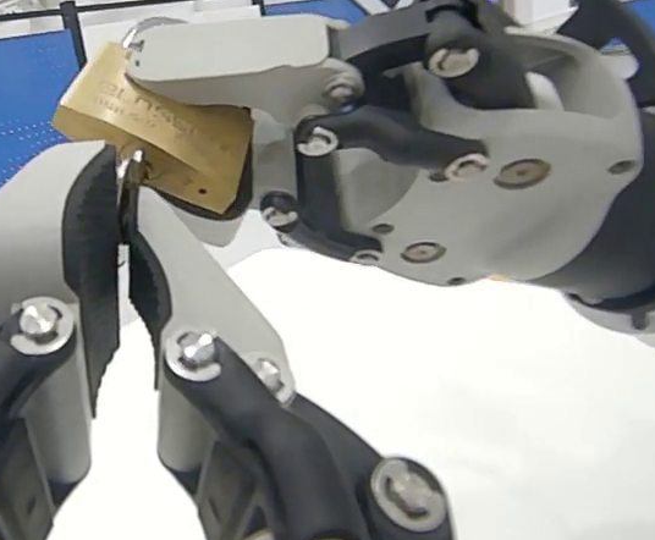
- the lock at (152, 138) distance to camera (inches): 5
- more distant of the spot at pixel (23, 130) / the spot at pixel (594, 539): spot at pixel (23, 130)
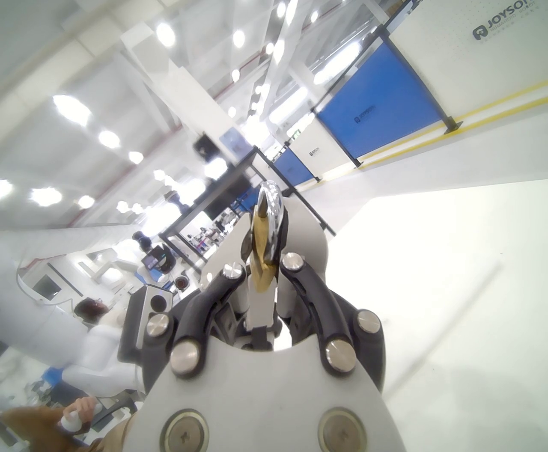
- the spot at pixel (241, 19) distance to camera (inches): 130
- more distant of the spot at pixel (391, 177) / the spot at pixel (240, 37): spot at pixel (240, 37)
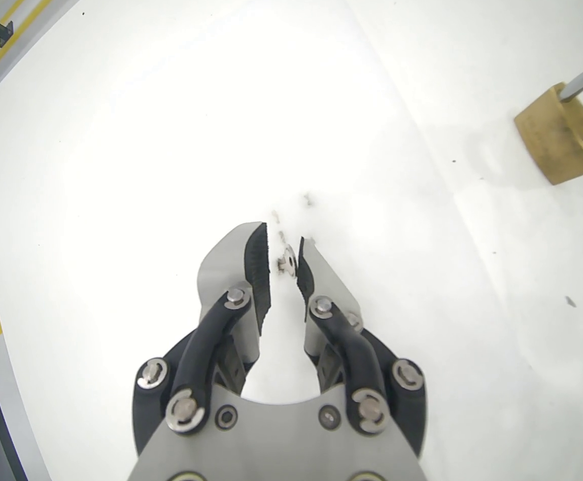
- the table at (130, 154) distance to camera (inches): 8
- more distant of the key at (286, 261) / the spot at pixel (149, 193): spot at pixel (149, 193)
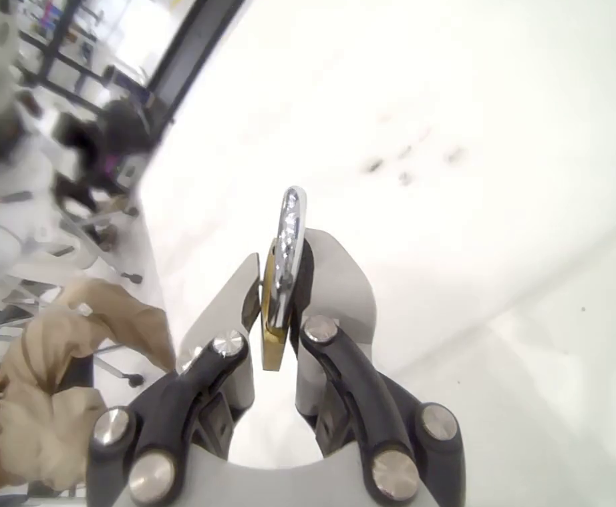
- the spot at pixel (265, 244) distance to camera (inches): 10
